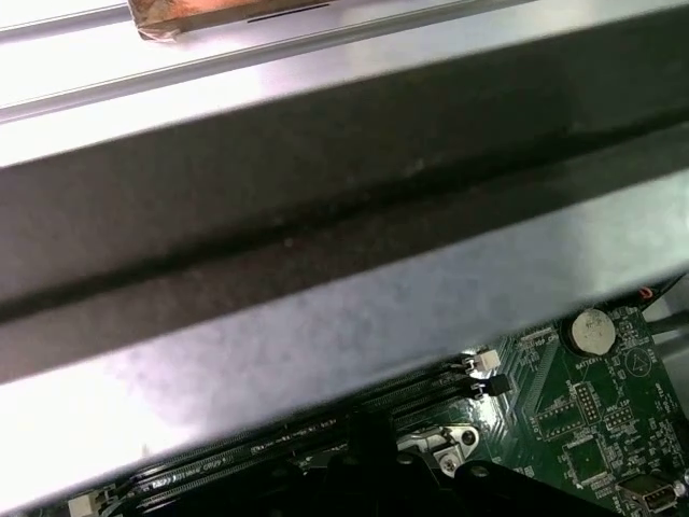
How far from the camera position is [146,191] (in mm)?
25

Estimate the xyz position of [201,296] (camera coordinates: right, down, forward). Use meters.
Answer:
(-0.008, 0.002, 0.025)

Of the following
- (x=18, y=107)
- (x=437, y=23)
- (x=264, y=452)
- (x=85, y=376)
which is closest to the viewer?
(x=85, y=376)

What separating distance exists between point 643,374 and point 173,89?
25.4 centimetres

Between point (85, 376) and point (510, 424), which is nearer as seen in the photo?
point (85, 376)

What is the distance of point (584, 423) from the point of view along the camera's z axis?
0.589 ft

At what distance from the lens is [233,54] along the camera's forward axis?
0.214 metres

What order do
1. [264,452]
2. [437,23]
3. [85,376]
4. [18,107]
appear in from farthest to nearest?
[437,23], [18,107], [264,452], [85,376]

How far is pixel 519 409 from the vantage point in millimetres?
178

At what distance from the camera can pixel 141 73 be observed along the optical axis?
20.7cm

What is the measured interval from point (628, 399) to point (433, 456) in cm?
9.2

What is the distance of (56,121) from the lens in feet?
0.644

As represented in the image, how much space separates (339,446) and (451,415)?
0.047 m

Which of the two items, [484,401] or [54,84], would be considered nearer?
[484,401]

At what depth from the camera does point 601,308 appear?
18.9cm

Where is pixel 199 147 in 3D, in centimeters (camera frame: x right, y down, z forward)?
(-0.9, -0.7, 2.6)

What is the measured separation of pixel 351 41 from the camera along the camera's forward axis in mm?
222

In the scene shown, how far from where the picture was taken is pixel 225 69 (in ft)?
0.694

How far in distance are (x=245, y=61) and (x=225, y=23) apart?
0.93 inches

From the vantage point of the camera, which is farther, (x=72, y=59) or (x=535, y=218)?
(x=72, y=59)

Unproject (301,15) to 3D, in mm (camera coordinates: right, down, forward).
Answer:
(-22, -130, 221)
